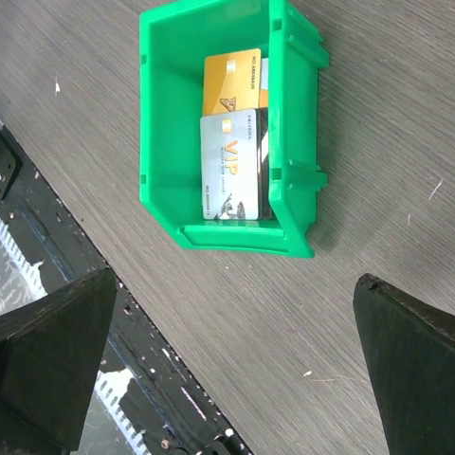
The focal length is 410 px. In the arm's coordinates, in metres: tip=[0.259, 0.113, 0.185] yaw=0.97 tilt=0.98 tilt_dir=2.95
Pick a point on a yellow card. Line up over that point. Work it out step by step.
Yellow card: pixel (232, 70)
Where the gripper would land: (359, 256)
Offset right in the image ≈ -0.093 m
Offset up in the image ≈ 0.147 m
Image right, in the arm's axes = (cos(yaw), sin(yaw)) = (cos(0.97), sin(0.97)) = (0.565, 0.825)
Image up, in the arm's axes = (-sin(yaw), cos(yaw)) = (-0.825, 0.565)
Move = offset right × image right + offset up × image up = -0.093 × (0.565, 0.825) + 0.147 × (-0.825, 0.565) = (-0.174, 0.006) m
Target = tip + move = (0.259, 0.113) + (-0.174, 0.006) = (0.085, 0.119) m
Length of the move = √((-0.174)² + 0.006²) = 0.174 m
Lined up before the move (within 0.02 m)? 0.174 ≥ 0.02, so no
